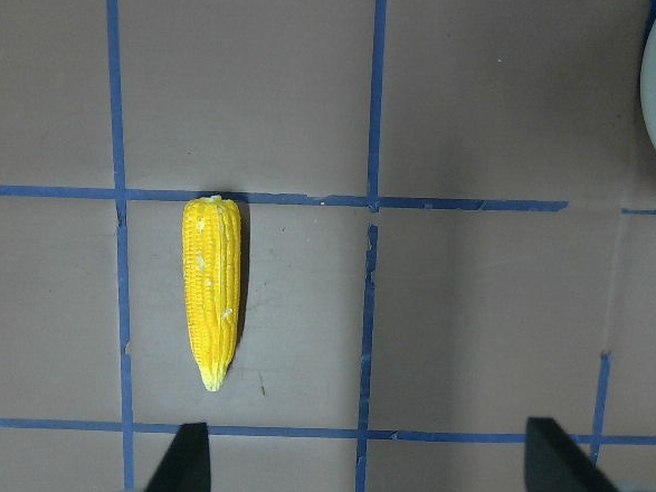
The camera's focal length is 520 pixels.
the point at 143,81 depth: 47.6cm
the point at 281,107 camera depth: 48.2cm
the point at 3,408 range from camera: 53.2cm
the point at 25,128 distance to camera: 48.3cm
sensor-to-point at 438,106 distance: 48.1cm
